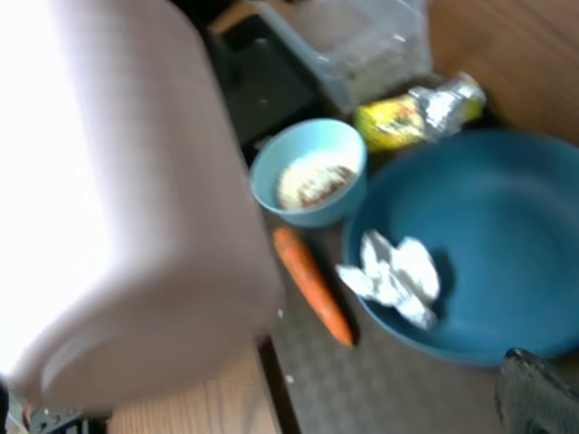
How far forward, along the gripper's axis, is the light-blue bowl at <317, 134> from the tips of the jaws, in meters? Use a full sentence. Counting only the direction the gripper points, the light-blue bowl at <317, 134> is ahead of the jaw tips by 0.428 m.
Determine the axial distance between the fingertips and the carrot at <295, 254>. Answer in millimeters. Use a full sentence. For the fingertips to be even with the carrot at <295, 254>, the arm must advance 321 mm.
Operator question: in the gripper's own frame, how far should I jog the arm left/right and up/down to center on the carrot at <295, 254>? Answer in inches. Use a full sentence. To line the gripper up with the carrot at <295, 254> in its own frame, it should move 1.3 in right and 5.6 in down.
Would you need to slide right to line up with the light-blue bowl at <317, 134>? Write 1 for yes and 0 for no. 1
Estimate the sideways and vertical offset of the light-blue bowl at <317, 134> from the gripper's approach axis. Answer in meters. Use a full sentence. In the tool frame, pointing the fingers straight at the light-blue bowl at <317, 134> calls for a shift of 0.062 m right and 0.055 m down.
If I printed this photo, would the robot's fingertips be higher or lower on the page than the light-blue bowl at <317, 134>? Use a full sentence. The robot's fingertips are lower in the photo.
